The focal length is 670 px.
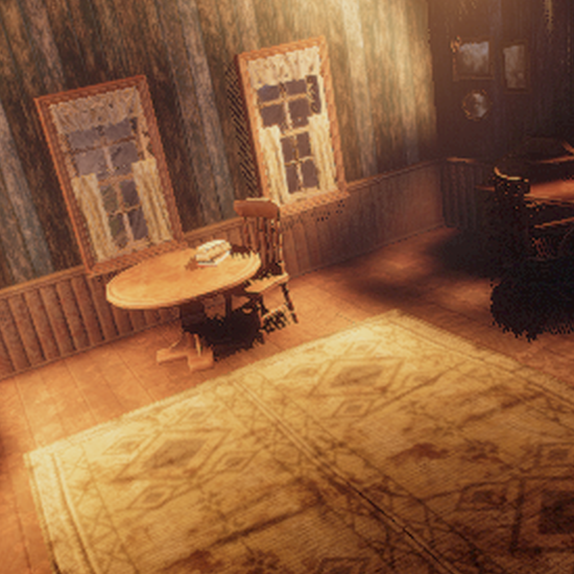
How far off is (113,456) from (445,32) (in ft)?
18.9

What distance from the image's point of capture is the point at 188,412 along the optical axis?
5.13 metres

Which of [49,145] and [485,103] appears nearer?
[49,145]

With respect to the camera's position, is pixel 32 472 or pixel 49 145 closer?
pixel 32 472

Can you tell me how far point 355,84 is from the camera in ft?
24.7

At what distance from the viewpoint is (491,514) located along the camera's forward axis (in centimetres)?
360

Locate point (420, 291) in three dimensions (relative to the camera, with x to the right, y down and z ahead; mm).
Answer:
(1310, 59, 6734)

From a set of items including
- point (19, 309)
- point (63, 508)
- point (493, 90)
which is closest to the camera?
point (63, 508)

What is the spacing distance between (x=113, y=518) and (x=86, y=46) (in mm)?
4228

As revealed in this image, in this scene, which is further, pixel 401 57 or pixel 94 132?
pixel 94 132

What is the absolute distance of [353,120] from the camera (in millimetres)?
7612

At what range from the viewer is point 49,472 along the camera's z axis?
4.67 meters

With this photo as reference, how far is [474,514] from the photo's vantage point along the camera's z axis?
362 cm

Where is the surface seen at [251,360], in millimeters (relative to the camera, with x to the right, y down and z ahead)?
(-330, 664, 5920)

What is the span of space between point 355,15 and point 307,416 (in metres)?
4.61

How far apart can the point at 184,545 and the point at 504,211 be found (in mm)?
3935

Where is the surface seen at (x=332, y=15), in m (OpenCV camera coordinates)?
(0.46, -2.83, 7.19)

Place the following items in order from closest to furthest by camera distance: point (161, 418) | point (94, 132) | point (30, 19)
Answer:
point (161, 418) < point (30, 19) < point (94, 132)

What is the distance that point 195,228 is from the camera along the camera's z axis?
23.0 feet

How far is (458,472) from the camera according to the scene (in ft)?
13.0

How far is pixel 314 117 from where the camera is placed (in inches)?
288

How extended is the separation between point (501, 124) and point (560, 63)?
949 millimetres

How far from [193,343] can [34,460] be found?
1806mm
